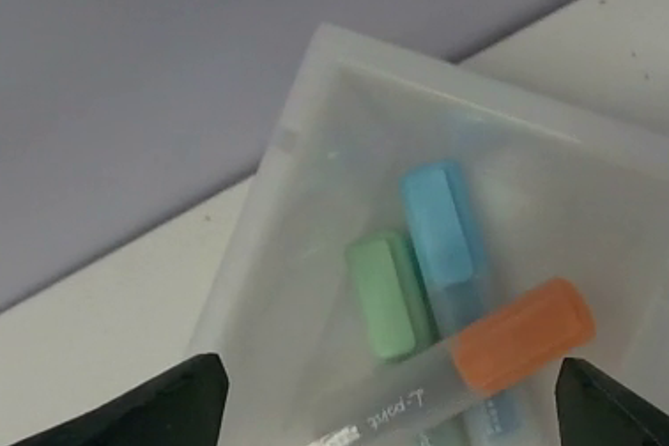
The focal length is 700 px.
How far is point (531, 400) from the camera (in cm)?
24.5
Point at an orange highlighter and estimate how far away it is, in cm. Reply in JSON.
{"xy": [526, 335], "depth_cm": 22.3}
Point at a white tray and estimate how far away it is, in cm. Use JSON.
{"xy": [310, 61], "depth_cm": 19.3}
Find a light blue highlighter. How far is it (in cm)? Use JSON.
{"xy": [443, 229], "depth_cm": 24.2}
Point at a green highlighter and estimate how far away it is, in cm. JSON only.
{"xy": [386, 296], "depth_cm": 24.5}
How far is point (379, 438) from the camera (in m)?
0.241
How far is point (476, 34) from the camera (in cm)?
25.6
